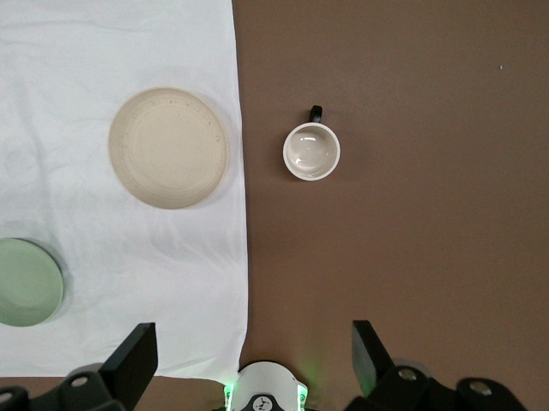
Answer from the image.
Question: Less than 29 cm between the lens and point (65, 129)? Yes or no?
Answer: No

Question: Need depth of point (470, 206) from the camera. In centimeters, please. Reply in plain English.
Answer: Along the camera's viewing axis, point (470, 206) is 65.2 cm out.

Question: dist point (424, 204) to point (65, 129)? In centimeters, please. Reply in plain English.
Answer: Straight-line distance, point (424, 204) to point (65, 129): 71.8 cm.

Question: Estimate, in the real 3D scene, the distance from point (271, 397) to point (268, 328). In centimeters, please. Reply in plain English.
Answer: The distance separating point (271, 397) and point (268, 328) is roughly 13.3 cm.

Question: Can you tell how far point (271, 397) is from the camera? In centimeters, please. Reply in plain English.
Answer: In camera coordinates, point (271, 397) has a depth of 65.6 cm.

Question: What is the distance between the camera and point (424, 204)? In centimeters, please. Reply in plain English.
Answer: The camera depth at point (424, 204) is 65.4 cm.

